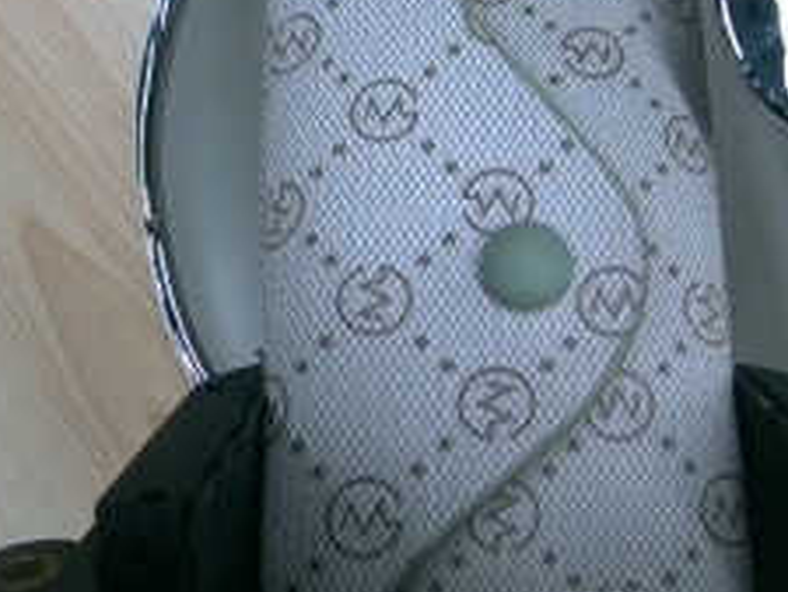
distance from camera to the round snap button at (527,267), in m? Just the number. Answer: 0.085
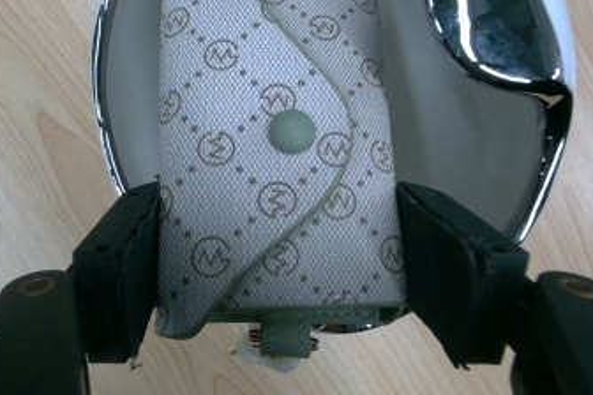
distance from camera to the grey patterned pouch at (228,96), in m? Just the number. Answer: 0.088
